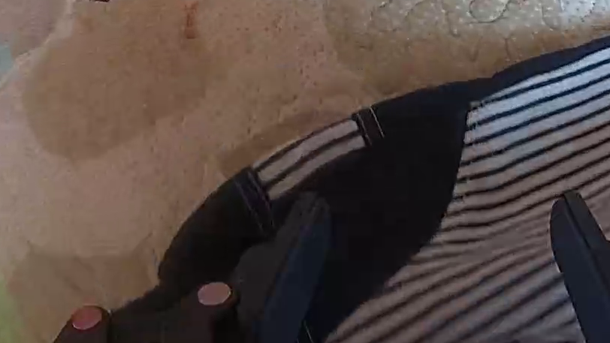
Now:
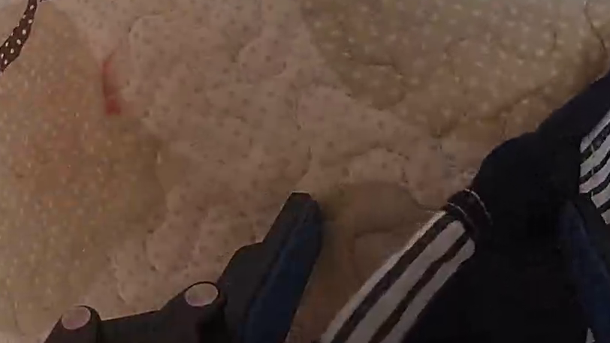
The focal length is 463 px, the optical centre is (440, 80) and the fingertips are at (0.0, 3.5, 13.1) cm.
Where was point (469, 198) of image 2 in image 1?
[369, 114]
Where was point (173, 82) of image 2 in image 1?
[231, 29]
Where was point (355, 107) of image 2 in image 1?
[338, 67]
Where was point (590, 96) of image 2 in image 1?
[484, 82]
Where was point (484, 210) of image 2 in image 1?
[377, 125]
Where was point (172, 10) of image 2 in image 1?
out of view
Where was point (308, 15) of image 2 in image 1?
[327, 8]
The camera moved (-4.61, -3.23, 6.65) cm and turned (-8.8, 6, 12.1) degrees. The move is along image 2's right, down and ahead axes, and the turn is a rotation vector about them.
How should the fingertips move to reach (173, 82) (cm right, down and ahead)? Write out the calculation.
Match in image 1: (231, 29)
Lens distortion: large, but it has little effect on this depth
Corrected for the turn = (231, 29) rotated by (8.8, -6, -12.1) degrees = (150, 5)
Shift in y = 5 − 82 = -77 px
Pixels from centre = 5 − 80 = -75 px
Depth = (focal length × move down − pixels from centre × move ahead) ÷ shift = (463 × (-3.23) − (-75) × 6.65) ÷ (-77) = (-1495.49 − (-498.75)) ÷ (-77) = -996.74 ÷ (-77) = 12.9 cm
Right of the camera ≈ -8.4 cm
Down from the camera ≈ 0.1 cm
From the fingertips = (right, down, depth) − fingertips = (-8.4, 0.1, 12.9) − (0.0, 3.5, 13.1) = (-8.4, -3.4, -0.2) cm
Between the fingers? no
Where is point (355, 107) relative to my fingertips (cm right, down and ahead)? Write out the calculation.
Match in image 1: (338, 67)
Lens distortion: small
Corrected for the turn = (338, 67) rotated by (8.8, -6, -12.1) degrees = (276, 22)
Shift in y = 22 − 107 = -85 px
Pixels from centre = 22 − 80 = -58 px
Depth = (focal length × move down − pixels from centre × move ahead) ÷ shift = (463 × (-3.23) − (-58) × 6.65) ÷ (-85) = (-1495.49 − (-385.7)) ÷ (-85) = -1109.79 ÷ (-85) = 13.1 cm
Right of the camera = (x − centre x) × depth ÷ focal length = (355 − 440) × 13.1 ÷ 463 = -2.4 cm
Down from the camera = (y − centre y) × depth ÷ focal length = (107 − 80) × 13.1 ÷ 463 = 0.8 cm
From the fingertips = (right, down, depth) − fingertips = (-2.4, 0.8, 13.1) − (0.0, 3.5, 13.1) = (-2.4, -2.7, 0.0) cm
Between the fingers? no
